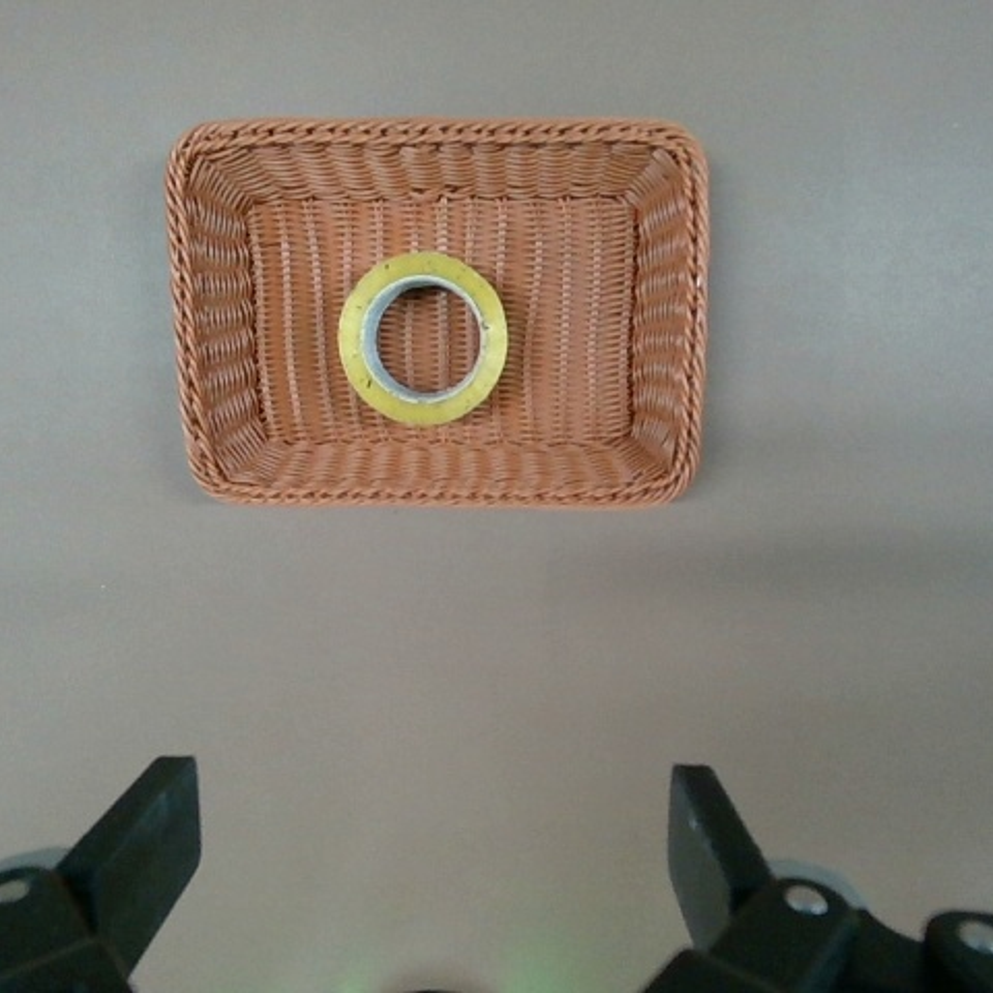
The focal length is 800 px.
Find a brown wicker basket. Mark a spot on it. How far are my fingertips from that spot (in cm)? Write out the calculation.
Where the fingertips would meet: at (436, 808), depth: about 16.4 cm
Brown wicker basket: at (578, 216), depth: about 56.0 cm
Forward = object depth - fingertip depth = 56.0 - 16.4 = 39.6 cm
Right of the fingertips: about 7.4 cm
Down from the fingertips: about -26.5 cm
Total distance = sqrt(forward^2 + right^2 + down^2) = sqrt(39.6^2 + 7.4^2 + (-26.5)^2) = 48.2 cm
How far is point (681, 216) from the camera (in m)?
0.51
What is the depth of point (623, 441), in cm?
58.9
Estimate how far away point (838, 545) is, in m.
0.61
